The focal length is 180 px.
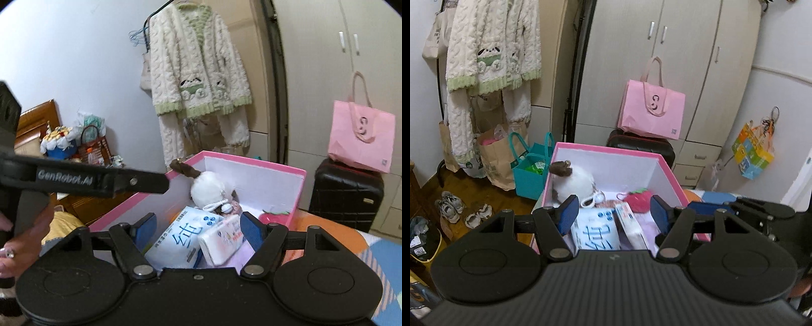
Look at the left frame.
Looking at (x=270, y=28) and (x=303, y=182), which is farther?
(x=270, y=28)

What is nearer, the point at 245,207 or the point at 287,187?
the point at 287,187

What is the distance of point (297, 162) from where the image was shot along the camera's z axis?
3.058 ft

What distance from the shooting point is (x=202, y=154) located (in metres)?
0.369

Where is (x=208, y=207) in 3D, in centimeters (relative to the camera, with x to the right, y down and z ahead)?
(1.8, 5.7, 31.7)

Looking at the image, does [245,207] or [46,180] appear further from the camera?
[245,207]

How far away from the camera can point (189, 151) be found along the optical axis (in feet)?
4.778

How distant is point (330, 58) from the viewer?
0.562 m

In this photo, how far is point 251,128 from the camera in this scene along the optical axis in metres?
1.179

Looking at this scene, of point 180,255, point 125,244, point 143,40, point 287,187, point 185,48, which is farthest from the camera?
point 143,40

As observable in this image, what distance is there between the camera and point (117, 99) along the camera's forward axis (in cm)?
120.3

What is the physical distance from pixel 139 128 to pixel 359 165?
1440mm

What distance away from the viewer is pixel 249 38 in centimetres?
86.3

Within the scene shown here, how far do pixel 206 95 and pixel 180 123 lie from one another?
20.3 cm

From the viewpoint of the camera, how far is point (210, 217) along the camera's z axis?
275 mm

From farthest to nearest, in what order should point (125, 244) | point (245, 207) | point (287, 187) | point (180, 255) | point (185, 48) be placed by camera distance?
1. point (185, 48)
2. point (245, 207)
3. point (287, 187)
4. point (180, 255)
5. point (125, 244)

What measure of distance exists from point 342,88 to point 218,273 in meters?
0.942

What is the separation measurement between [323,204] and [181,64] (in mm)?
920

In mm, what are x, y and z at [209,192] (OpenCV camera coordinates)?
(19, 33, 320)

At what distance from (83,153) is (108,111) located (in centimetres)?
37.6

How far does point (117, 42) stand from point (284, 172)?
56.05 inches

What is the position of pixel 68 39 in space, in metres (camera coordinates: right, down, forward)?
(-0.888, -0.927, 0.791)

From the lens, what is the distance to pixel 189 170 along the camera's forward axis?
0.322 meters
